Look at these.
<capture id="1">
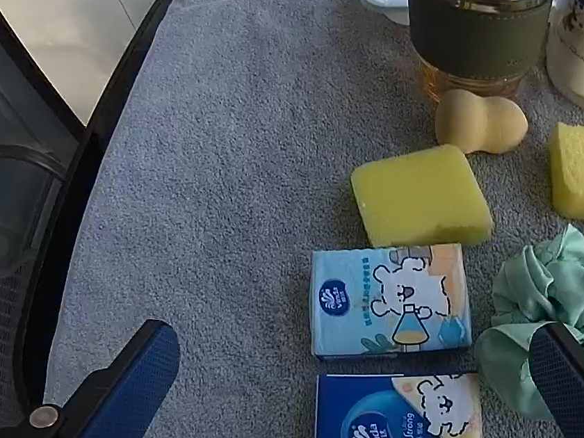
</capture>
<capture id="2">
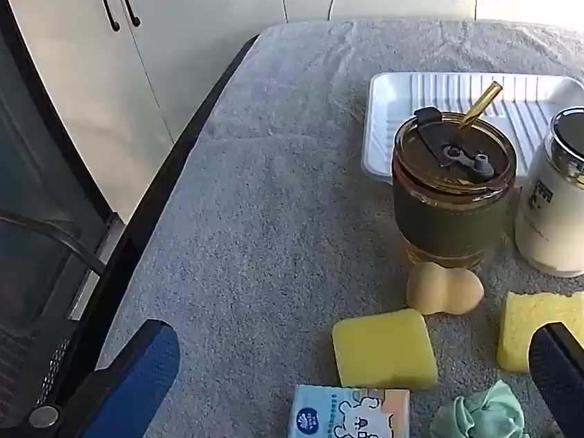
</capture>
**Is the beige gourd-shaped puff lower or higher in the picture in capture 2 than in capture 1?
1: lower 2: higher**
1

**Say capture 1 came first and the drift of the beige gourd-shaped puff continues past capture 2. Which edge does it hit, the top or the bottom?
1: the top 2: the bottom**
2

